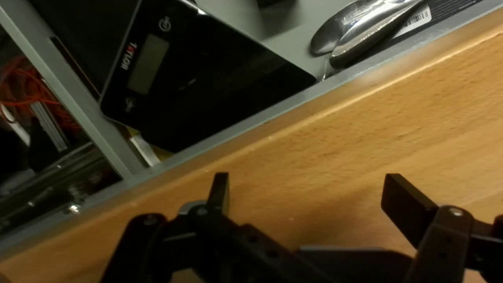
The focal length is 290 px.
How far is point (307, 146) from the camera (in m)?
0.201
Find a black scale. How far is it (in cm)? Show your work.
Location: (196, 78)
Edge pixels: (163, 148), (234, 29)
Size in pixels = √((234 − 163)² + (148 − 29)²) = 139 px
Actual size ≈ 14.6 cm
Depth = focal length × actual size / size in pixels = 290 × 14.6 / 139 = 30.5 cm
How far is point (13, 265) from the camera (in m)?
0.249
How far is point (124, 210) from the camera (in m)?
0.224
